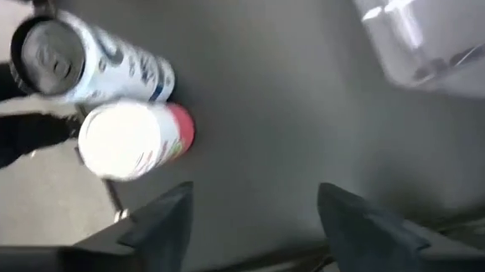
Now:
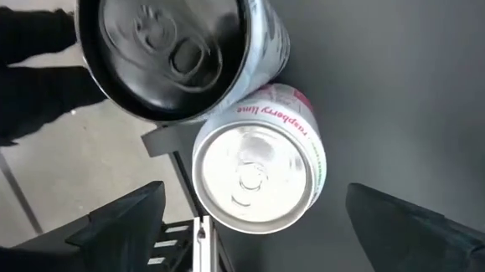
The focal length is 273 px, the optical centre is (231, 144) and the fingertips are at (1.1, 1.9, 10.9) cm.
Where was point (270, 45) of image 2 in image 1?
[116, 67]
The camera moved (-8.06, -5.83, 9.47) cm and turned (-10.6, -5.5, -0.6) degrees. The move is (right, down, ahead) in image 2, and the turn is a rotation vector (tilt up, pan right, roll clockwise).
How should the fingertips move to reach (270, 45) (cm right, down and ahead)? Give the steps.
Same point in image 1: (116, 67)
Lens distortion: small
Corrected for the turn = (116, 67) rotated by (10.6, 5.5, 0.6) degrees = (140, 12)
Disparity in x = 140 − 270 = -130 px
Pixels from centre = 140 − 231 = -91 px
Depth = (focal length × move right − pixels from centre × move ahead) ÷ disparity = (273 × (-8.06) − (-91) × 9.47) ÷ (-130) = (-2200.38 − (-861.77)) ÷ (-130) = -1338.61 ÷ (-130) = 10.3 cm
Right of the camera = (x − centre x) × depth ÷ focal length = (270 − 231) × 10.3 ÷ 273 = 1.5 cm
Down from the camera = (y − centre y) × depth ÷ focal length = (45 − 144) × 10.3 ÷ 273 = -3.7 cm
From the fingertips = (right, down, depth) − fingertips = (1.5, -3.7, 10.3) − (1.1, 1.9, 10.9) = (0.4, -5.6, -0.6) cm
Between the fingers? no
